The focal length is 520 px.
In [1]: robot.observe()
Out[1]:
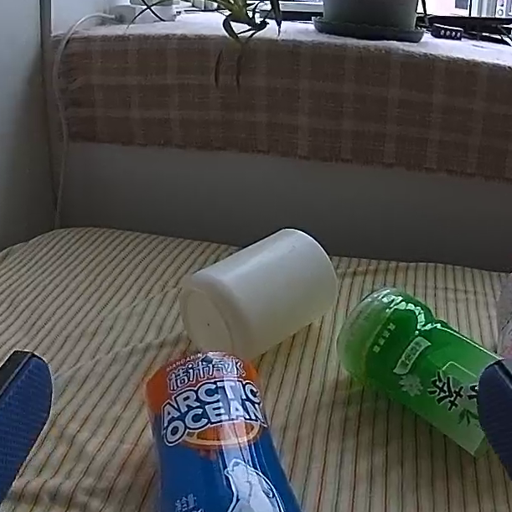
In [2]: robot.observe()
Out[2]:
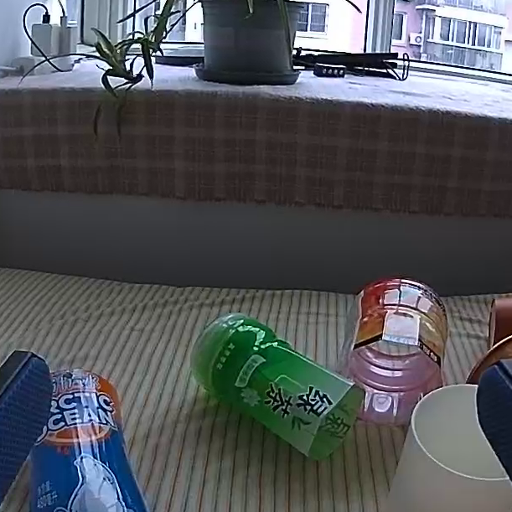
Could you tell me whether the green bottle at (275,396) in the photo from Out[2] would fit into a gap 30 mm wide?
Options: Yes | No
No
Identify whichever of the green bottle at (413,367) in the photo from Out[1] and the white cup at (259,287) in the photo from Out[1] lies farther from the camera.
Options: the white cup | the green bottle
the white cup
